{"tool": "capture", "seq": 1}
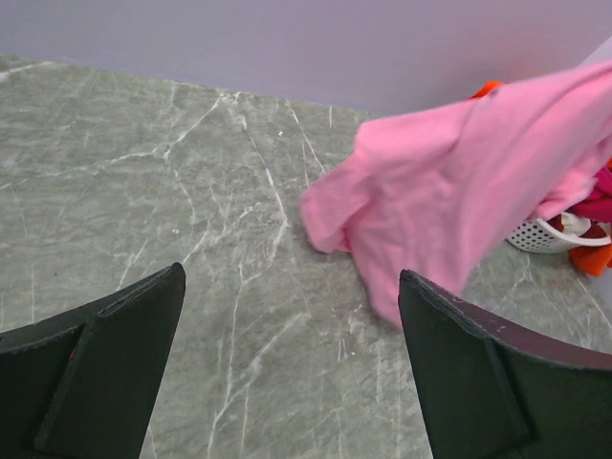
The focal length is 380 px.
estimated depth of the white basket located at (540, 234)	63.4 centimetres
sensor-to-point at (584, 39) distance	72.9 centimetres
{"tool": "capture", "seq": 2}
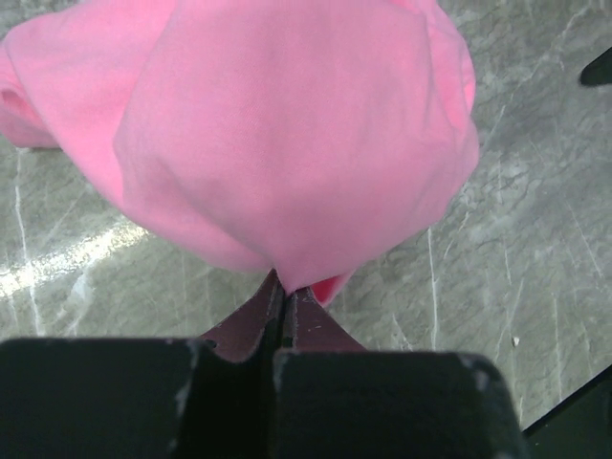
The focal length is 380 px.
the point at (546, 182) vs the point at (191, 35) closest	The point at (191, 35)
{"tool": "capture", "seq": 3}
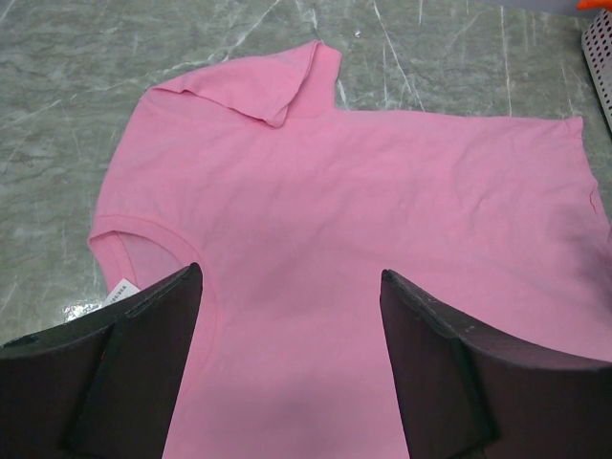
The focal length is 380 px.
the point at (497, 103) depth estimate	53.0 centimetres
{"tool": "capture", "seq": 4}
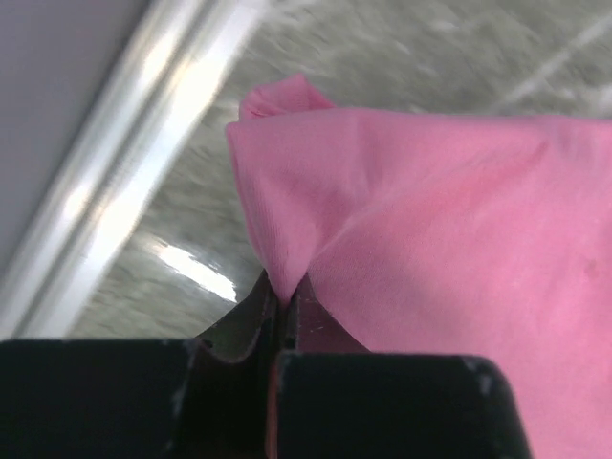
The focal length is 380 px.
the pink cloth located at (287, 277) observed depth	12.7 centimetres
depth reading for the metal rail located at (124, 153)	15.2 centimetres
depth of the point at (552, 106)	15.2 centimetres
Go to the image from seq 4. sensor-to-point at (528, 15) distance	14.4 centimetres
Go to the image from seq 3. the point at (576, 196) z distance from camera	51.8 centimetres
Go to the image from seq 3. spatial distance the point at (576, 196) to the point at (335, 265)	38.2 centimetres
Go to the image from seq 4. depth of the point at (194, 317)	16.9 centimetres
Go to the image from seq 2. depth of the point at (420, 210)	17.1 centimetres
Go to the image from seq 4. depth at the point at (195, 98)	14.7 centimetres
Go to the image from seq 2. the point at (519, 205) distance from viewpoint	33.1 centimetres
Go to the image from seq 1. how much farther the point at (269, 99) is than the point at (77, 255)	25.9 centimetres
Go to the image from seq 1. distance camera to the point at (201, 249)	44.4 centimetres
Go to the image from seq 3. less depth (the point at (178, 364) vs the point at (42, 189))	The point at (178, 364)
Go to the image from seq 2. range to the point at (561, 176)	34.6 centimetres
